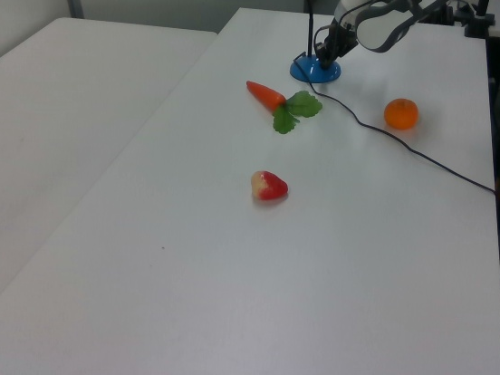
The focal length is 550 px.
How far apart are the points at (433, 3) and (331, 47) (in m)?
0.358
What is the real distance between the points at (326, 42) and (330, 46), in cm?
1.4
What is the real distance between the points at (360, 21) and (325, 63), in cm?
29.5
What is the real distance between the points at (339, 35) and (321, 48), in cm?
6.3
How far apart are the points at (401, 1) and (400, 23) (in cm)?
4.4
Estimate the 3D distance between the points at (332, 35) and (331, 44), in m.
0.031
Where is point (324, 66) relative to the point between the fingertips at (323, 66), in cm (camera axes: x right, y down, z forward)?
0.0, 0.3, -1.8
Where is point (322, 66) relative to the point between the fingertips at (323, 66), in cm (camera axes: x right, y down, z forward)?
-0.8, 0.3, -1.9
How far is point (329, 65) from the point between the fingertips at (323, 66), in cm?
2.1
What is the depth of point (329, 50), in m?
1.383
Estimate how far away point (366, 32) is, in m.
1.147
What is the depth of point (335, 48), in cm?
137.1
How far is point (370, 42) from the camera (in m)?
1.153
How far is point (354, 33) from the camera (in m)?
1.312
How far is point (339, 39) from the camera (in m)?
1.331
